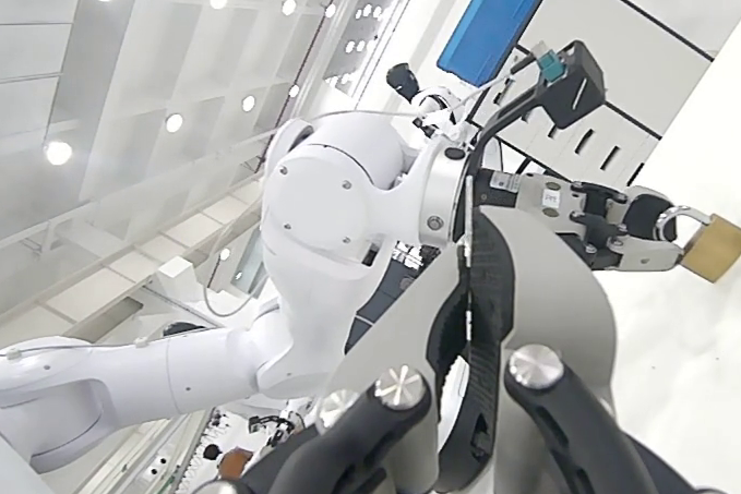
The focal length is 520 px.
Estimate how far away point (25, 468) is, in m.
0.423
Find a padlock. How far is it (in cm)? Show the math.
Pixel: (718, 244)
Endpoints: (682, 264), (714, 215)
Size in the image = sqrt((714 - 682)**2 + (264 - 215)**2) = 59 px
Real size ~ 4.1 cm
Depth = focal length * real size / size in the image = 520 * 4.1 / 59 = 36.1 cm
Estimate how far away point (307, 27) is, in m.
6.255
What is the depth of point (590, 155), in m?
2.155
